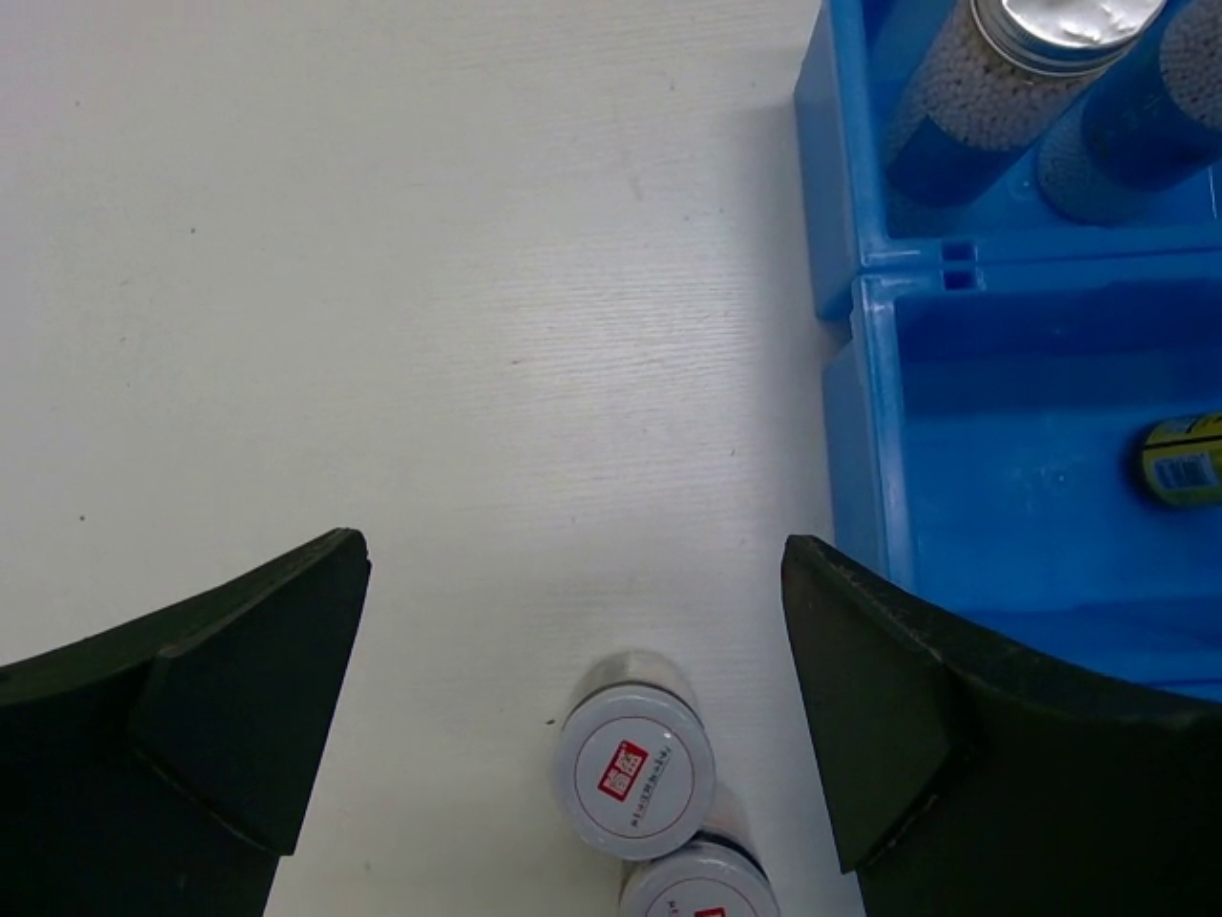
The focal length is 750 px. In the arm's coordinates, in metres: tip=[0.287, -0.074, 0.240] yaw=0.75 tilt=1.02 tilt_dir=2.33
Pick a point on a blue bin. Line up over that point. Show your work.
Blue bin: at (842, 85)
Spot straight below the gripper: (593, 559)
Offset right in the image ≈ 0.096 m
Offset up in the image ≈ 0.177 m
Image right, in the arm's axes = (cos(yaw), sin(yaw)) = (cos(0.75), sin(0.75)) = (0.732, 0.682)
Image up, in the arm's axes = (-sin(yaw), cos(yaw)) = (-0.682, 0.732)
Move = offset right × image right + offset up × image up = 0.096 × (0.732, 0.682) + 0.177 × (-0.682, 0.732) = (-0.050, 0.195) m
New position = tip + move = (0.287, -0.074) + (-0.050, 0.195) = (0.237, 0.121) m
Distance to move = √((-0.050)² + 0.195²) = 0.201 m
Lined up before the move (within 0.02 m)? 0.201 ≥ 0.02, so no
